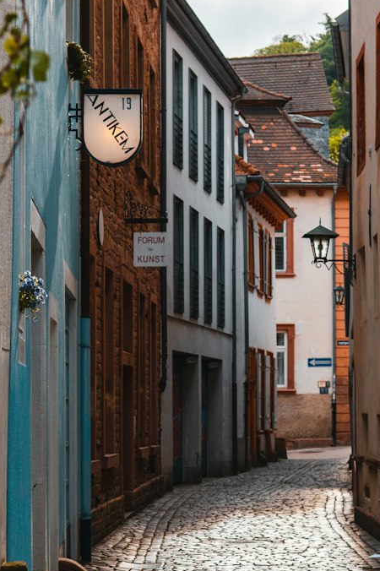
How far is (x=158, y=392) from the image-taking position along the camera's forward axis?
73.2ft

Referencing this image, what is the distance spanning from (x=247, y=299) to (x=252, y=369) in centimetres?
198

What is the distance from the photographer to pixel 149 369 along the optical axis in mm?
21107

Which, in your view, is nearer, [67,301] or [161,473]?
[67,301]

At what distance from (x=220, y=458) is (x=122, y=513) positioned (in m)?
12.6

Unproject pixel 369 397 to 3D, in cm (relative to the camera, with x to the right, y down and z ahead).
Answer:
(221, 138, 1673)

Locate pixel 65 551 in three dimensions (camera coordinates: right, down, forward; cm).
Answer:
(-105, 225, 1136)

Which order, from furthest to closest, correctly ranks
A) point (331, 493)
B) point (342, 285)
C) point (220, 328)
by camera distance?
1. point (342, 285)
2. point (220, 328)
3. point (331, 493)

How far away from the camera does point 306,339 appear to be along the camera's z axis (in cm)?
4407

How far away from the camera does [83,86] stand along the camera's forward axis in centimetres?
1230

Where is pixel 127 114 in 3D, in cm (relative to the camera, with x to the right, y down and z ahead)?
(-53, -146, 1176)

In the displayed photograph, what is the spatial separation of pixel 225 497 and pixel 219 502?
123 cm

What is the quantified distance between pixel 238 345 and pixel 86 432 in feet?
63.3

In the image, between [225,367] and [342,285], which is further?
[342,285]

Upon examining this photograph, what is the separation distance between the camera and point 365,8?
16.7 m

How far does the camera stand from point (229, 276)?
31305 millimetres

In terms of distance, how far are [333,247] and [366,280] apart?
18989 millimetres

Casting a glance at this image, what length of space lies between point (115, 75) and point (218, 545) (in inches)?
217

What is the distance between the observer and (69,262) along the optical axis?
12118 mm

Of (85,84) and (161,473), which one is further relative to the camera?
(161,473)

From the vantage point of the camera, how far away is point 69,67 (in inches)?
457

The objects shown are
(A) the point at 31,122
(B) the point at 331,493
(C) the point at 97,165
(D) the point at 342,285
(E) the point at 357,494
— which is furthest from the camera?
(D) the point at 342,285

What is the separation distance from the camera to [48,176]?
32.7 ft
